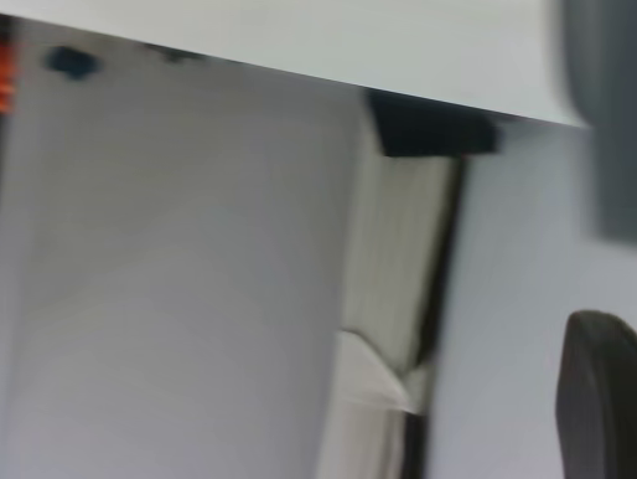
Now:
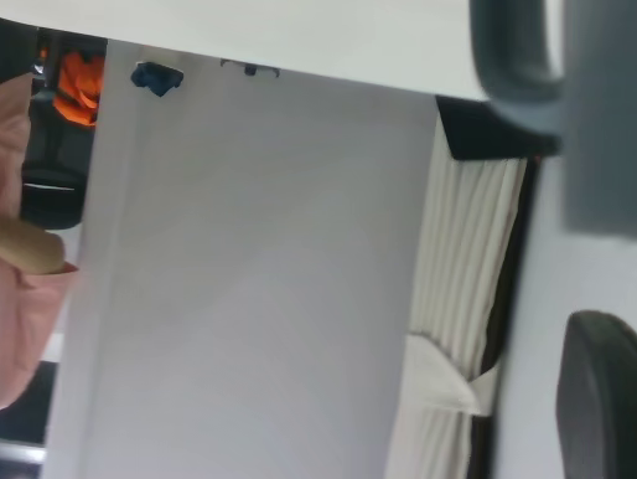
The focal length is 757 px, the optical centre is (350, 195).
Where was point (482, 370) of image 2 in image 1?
[413, 367]
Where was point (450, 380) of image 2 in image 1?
[382, 378]
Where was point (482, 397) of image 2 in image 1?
[415, 395]
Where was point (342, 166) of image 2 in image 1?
[271, 160]
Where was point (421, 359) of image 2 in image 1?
[353, 356]
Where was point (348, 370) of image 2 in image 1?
[276, 368]
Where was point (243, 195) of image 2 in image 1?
[167, 188]
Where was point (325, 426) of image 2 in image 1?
[251, 426]
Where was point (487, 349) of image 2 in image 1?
[418, 346]
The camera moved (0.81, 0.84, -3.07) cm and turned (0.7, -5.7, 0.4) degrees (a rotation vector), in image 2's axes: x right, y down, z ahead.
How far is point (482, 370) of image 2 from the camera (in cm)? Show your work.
In image 1: (413, 367)
Lens distortion: small
Corrected for the turn = (413, 367) rotated by (-0.7, 5.7, -0.4) degrees = (491, 378)
Parallax in x = 491 - 482 = 9 px, too small to triangulate
Depth by eye ~ 123.8 cm
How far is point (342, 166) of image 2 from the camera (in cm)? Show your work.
In image 1: (271, 160)
Lens distortion: small
Corrected for the turn = (271, 160) rotated by (-0.7, 5.7, -0.4) degrees = (346, 170)
Parallax in x = 346 - 342 = 4 px, too small to triangulate
Depth by eye ~ 147.7 cm
